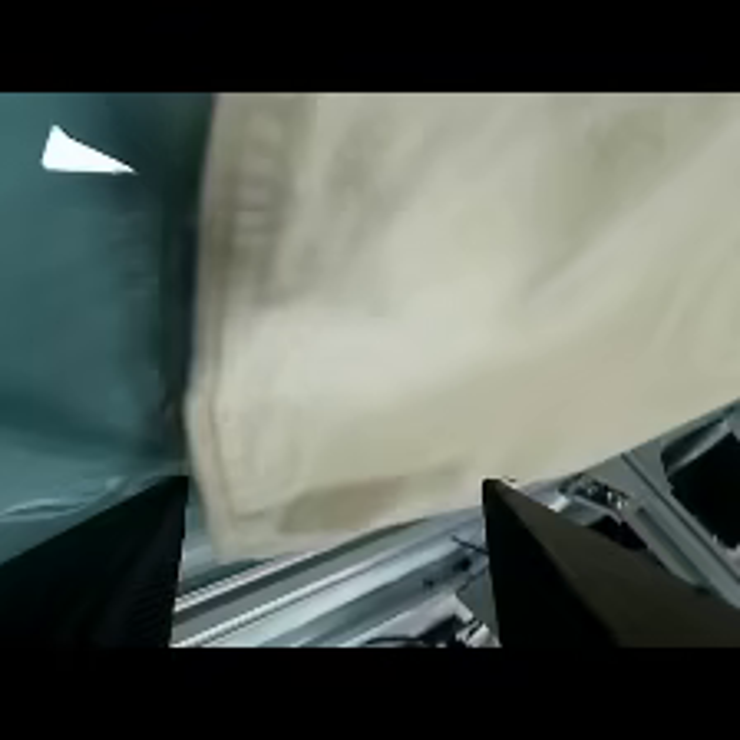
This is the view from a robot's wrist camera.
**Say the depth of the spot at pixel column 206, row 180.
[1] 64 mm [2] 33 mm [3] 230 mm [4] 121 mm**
4

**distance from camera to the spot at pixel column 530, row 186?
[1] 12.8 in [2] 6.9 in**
2

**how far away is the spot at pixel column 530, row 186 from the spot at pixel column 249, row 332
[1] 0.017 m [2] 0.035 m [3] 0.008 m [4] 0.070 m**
4

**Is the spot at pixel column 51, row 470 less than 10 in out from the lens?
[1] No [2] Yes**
2

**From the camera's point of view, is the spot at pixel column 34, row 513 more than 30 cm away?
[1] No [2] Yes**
1

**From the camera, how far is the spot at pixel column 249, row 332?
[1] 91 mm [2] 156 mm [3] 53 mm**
2

